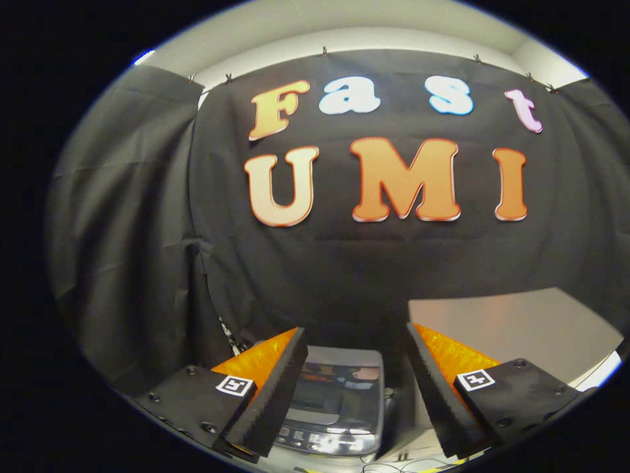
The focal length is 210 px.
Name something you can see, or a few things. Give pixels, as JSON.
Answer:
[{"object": "washing machine", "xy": [335, 401]}]

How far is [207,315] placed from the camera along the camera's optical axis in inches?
36.22

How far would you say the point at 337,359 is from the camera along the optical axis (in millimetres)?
502

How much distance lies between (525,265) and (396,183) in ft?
2.268

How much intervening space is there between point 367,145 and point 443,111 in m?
0.361

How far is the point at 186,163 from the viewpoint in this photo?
2.815ft

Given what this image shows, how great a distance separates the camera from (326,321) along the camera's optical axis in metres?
0.901

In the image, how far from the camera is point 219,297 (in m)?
0.968

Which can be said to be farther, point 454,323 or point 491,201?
point 491,201

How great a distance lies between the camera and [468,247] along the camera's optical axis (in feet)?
2.114

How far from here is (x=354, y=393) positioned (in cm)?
37.5

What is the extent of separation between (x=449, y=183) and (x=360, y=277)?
20.69 inches

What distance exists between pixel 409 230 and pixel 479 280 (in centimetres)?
38.4

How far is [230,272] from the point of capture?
1003mm

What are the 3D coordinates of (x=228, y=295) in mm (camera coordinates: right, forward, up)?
(-456, 1009, -338)

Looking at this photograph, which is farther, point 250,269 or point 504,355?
point 250,269

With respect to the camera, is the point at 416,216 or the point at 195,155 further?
the point at 195,155

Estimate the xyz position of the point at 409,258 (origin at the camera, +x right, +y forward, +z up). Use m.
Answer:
(0.341, 0.726, -0.091)
